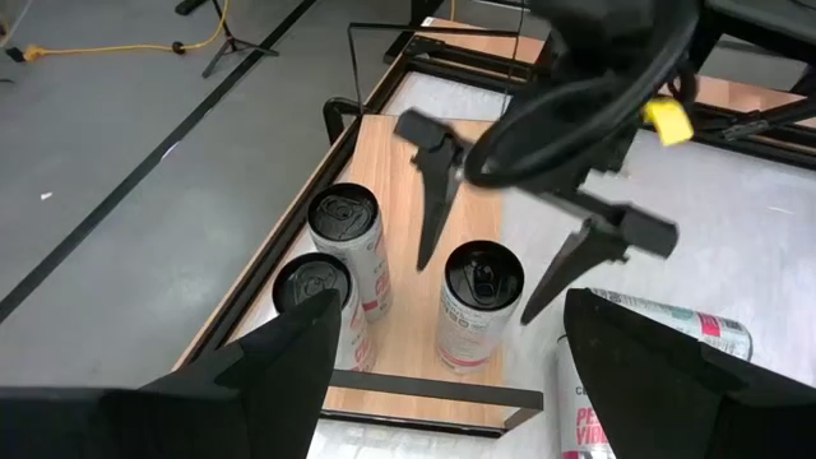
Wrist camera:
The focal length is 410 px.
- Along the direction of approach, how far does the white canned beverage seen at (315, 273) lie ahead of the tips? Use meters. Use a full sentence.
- The along-axis distance from the fingertips to the white canned beverage seen at (315, 273) works out to 0.162 m.
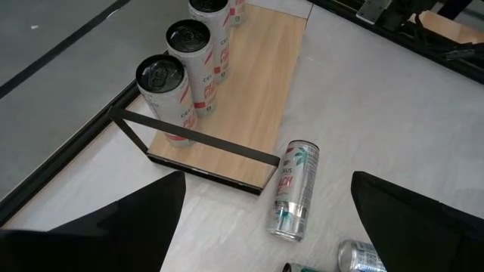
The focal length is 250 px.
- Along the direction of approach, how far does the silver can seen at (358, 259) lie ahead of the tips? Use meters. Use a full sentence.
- The along-axis distance from the fingertips to the silver can seen at (358, 259) works out to 0.171 m.
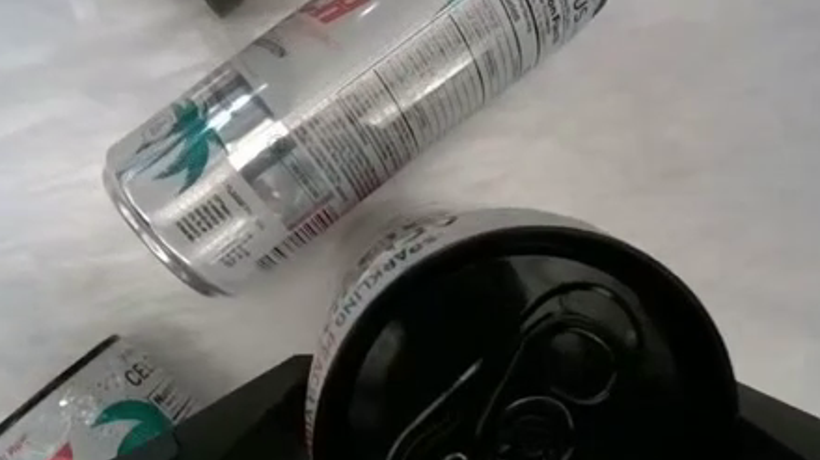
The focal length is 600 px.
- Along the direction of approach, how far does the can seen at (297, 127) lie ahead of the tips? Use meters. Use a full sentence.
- The along-axis distance from the fingertips to the can seen at (297, 127) works out to 0.071 m.
